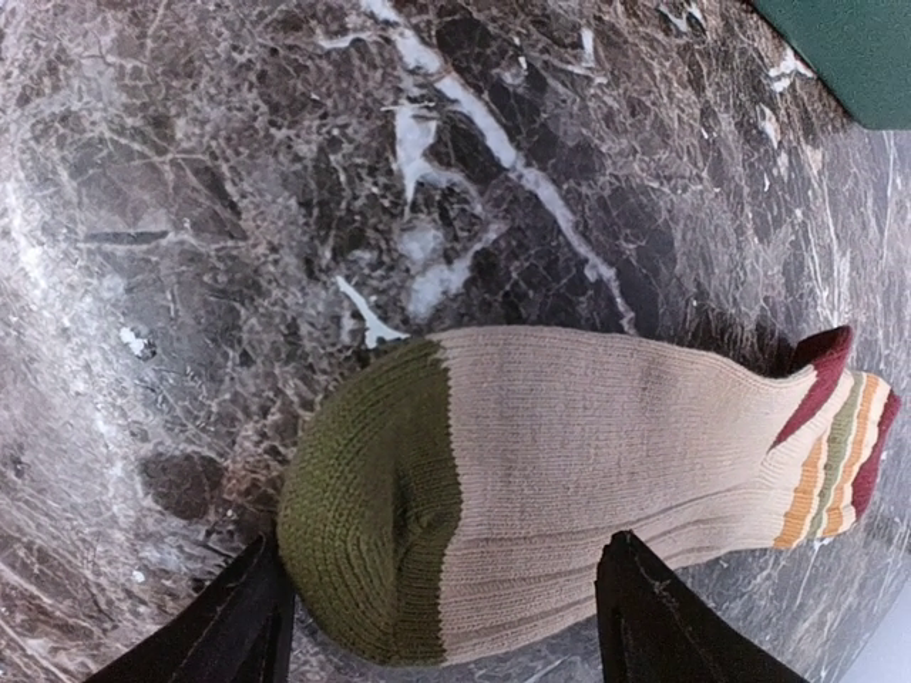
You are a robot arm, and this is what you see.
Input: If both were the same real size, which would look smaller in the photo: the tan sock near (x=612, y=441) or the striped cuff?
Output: The striped cuff
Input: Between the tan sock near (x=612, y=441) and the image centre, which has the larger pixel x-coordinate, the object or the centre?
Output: The object
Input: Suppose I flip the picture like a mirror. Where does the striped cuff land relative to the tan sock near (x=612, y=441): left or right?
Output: Left
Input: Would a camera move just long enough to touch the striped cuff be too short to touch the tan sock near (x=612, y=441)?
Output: No
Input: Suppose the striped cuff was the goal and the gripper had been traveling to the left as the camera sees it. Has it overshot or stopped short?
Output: Overshot
